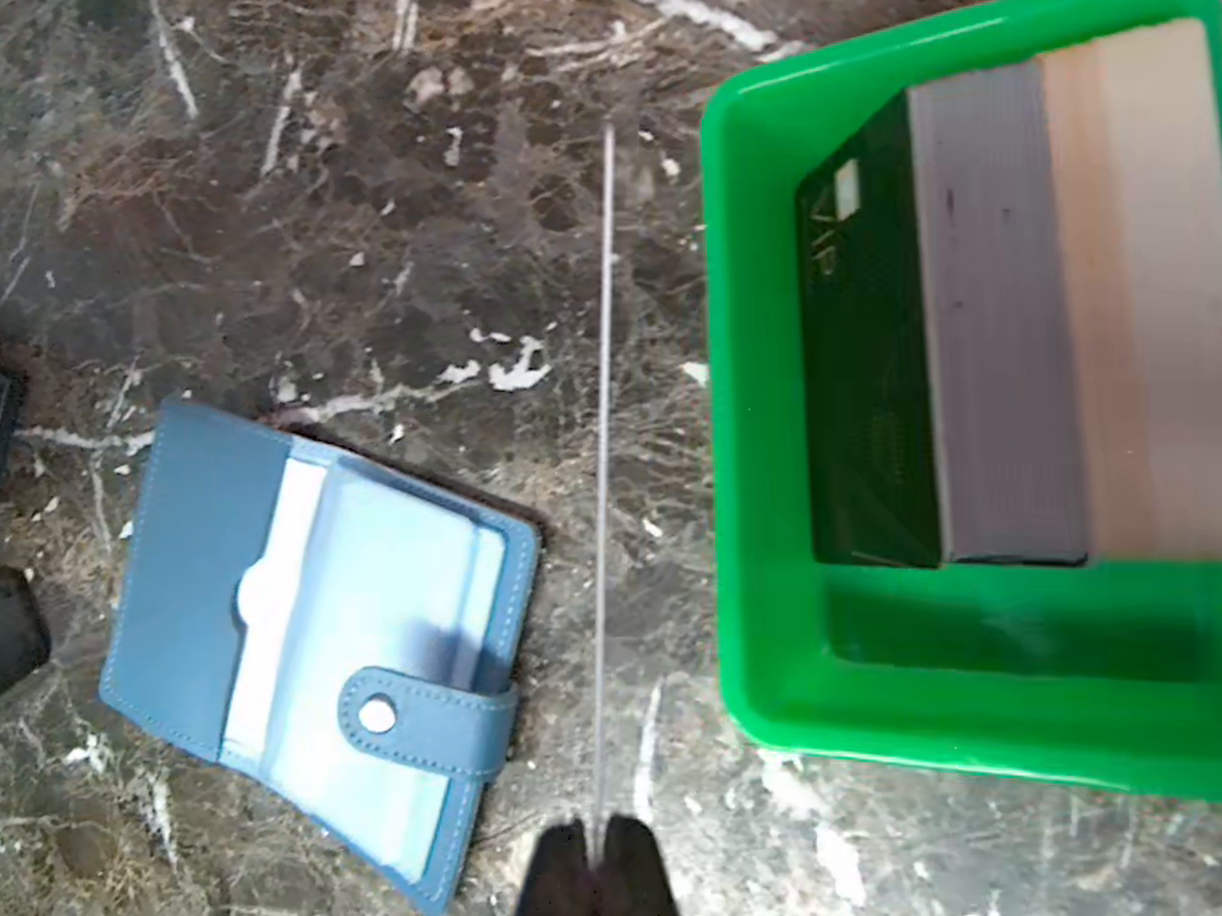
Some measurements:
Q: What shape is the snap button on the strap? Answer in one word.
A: Round
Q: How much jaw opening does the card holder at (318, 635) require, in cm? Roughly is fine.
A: around 10cm
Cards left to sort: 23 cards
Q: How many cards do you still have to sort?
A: I still have 23 cards to sort.
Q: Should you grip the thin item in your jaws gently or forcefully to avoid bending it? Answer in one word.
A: Gently
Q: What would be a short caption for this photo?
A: Sorting cards on a marbled surface
